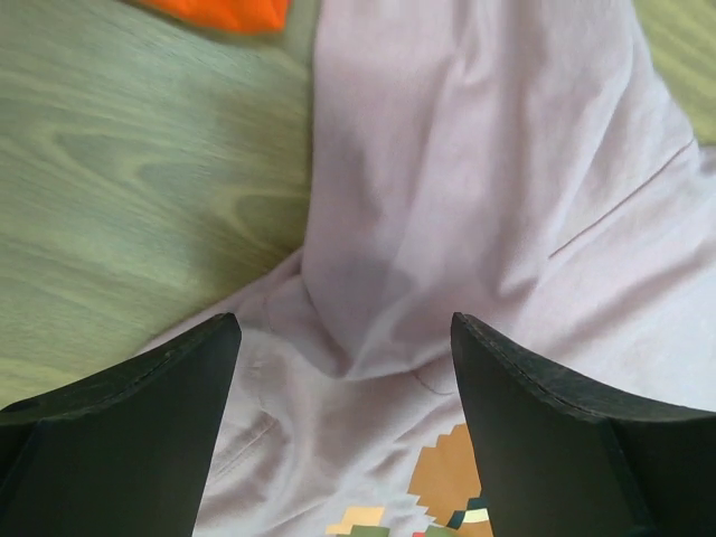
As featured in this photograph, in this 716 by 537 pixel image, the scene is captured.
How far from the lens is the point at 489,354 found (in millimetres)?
107

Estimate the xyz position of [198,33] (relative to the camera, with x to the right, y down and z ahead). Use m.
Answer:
(-0.056, -0.083, 0.148)

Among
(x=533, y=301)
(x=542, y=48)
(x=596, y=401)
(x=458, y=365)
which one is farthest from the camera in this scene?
(x=533, y=301)

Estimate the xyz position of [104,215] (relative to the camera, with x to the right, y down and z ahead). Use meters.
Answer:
(-0.095, -0.022, 0.162)

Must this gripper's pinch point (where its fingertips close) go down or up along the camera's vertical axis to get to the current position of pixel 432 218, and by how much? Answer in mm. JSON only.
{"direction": "up", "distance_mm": 39}

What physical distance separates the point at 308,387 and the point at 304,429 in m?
0.022

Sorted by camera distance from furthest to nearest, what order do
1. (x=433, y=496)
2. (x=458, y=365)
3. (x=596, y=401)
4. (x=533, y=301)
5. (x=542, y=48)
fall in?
(x=433, y=496) > (x=533, y=301) > (x=542, y=48) > (x=458, y=365) > (x=596, y=401)

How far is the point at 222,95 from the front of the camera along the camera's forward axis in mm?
156

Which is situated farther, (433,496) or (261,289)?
(433,496)

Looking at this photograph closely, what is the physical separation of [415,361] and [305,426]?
0.060m

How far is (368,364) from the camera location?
19.1cm

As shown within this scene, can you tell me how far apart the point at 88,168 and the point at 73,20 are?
0.154ft

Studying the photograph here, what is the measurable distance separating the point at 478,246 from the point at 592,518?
13.4cm

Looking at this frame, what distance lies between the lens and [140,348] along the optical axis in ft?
0.592

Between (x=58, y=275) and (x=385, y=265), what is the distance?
0.126m

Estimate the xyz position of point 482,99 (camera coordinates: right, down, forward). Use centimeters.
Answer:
(4.8, -6.9, 17.2)

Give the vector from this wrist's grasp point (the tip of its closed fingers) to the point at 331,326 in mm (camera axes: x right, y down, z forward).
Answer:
(-7, 5, 35)

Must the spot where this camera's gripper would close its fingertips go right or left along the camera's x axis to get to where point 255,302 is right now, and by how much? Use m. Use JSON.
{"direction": "left", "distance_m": 0.037}

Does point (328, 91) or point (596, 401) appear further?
point (328, 91)

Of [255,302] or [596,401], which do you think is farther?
[255,302]

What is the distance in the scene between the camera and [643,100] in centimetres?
18.3

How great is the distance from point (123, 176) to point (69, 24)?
0.162ft

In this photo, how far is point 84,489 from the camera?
68mm

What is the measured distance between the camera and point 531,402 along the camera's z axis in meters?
0.081

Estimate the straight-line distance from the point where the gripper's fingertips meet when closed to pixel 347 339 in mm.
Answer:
38

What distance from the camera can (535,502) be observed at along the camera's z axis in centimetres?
8.0

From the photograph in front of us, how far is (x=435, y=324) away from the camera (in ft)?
0.635
